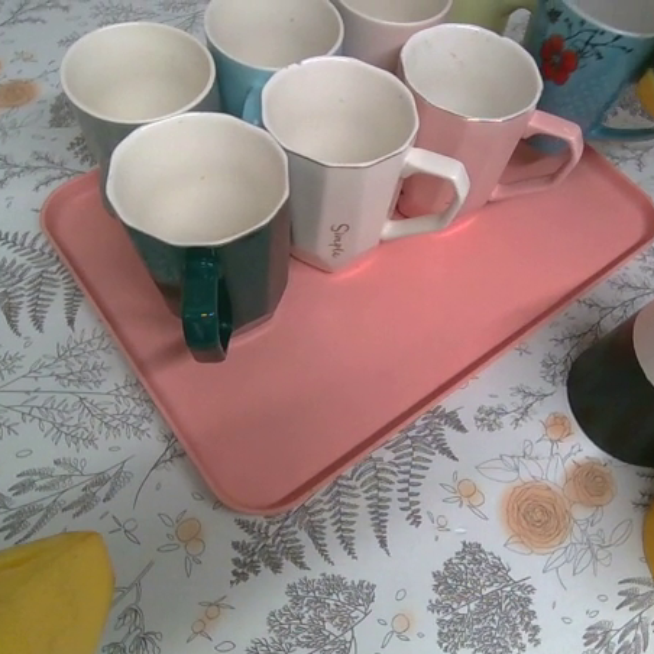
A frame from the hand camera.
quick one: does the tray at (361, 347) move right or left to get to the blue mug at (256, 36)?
Left.
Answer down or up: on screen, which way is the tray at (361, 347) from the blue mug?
Down.
